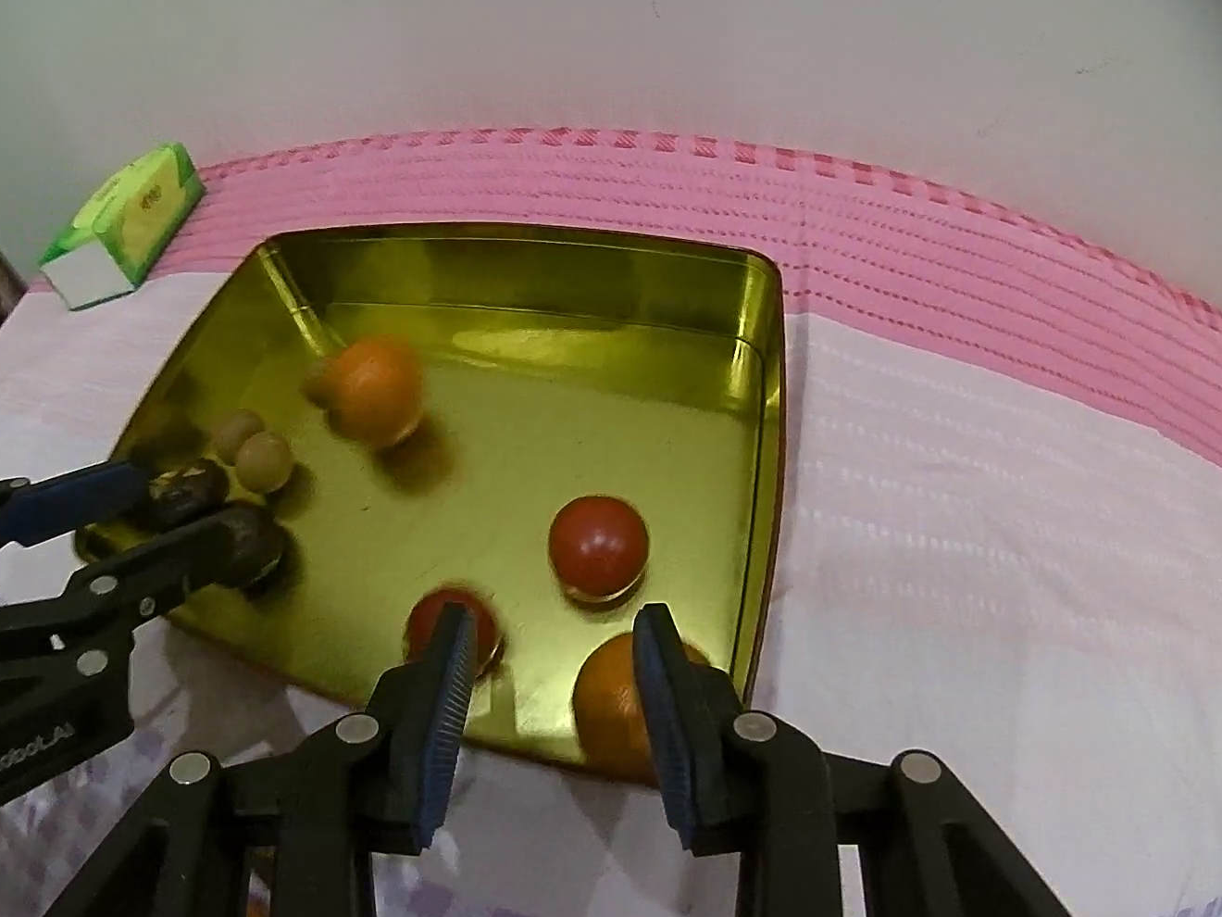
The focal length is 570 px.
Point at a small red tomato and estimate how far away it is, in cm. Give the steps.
Pixel: (600, 536)
Endpoints: (598, 496), (598, 602)
Apparent span = 602 - 496 = 106 px
Real span ≈ 3.2 cm
Depth = focal length * real span / apparent span = 570 * 3.2 / 106 = 17.2 cm
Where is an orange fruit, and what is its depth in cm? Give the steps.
Pixel: (373, 382)
Endpoints: (334, 416), (421, 367)
Apparent span = sqrt((421 - 334)^2 + (416 - 367)^2) = 100 px
Real span ≈ 3.7 cm
Depth = focal length * real span / apparent span = 570 * 3.7 / 100 = 21.1 cm
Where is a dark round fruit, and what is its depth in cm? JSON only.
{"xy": [183, 494], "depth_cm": 18.3}
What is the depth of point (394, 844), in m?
0.065
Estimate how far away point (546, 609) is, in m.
0.183
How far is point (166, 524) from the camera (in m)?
0.181
